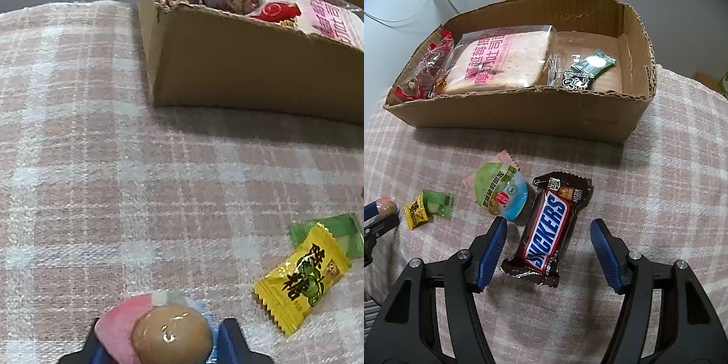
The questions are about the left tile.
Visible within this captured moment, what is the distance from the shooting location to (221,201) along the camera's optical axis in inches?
5.91

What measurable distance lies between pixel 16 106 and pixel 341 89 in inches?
7.03

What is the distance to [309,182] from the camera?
168mm

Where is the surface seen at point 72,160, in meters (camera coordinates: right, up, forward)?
(-0.051, 0.011, 0.146)

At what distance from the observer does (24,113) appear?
0.16 metres

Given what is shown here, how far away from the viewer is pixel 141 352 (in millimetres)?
102

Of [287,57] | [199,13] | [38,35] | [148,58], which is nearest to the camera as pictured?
[199,13]

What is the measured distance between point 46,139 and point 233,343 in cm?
12.4

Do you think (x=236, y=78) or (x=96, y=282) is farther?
(x=236, y=78)

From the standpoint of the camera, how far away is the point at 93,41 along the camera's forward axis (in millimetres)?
193

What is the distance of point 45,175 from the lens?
14.0cm

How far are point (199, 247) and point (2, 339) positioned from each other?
9.0cm

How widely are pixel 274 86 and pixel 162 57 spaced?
0.202ft

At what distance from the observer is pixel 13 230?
4.87 inches

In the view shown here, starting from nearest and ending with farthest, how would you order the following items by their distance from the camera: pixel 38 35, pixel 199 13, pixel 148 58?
pixel 199 13
pixel 148 58
pixel 38 35

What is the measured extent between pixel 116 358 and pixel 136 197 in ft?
0.23

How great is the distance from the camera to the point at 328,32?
0.18 meters

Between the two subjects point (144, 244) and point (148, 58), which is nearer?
point (144, 244)

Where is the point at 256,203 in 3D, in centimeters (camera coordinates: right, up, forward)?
(3.6, -1.0, 15.3)

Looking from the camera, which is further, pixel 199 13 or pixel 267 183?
pixel 267 183

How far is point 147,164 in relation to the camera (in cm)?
15.2

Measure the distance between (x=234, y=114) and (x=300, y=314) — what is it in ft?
0.37

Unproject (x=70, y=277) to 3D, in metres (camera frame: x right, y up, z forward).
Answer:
(-0.044, -0.037, 0.119)
